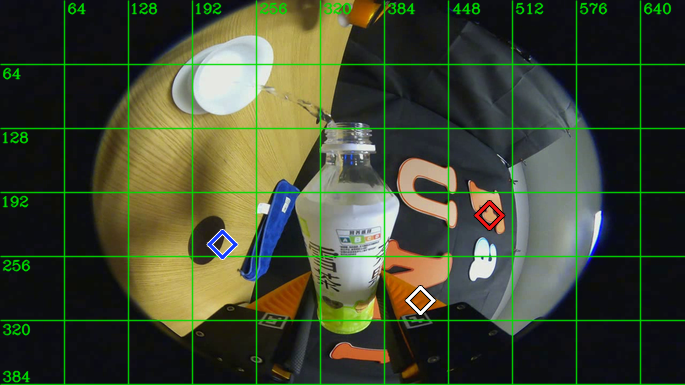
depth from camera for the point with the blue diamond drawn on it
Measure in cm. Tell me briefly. About 28.9 centimeters.
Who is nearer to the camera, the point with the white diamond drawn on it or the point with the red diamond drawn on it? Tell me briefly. The point with the white diamond drawn on it is nearer the lens.
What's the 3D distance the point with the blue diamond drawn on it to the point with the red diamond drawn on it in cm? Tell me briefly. Roughly 100.6 centimeters.
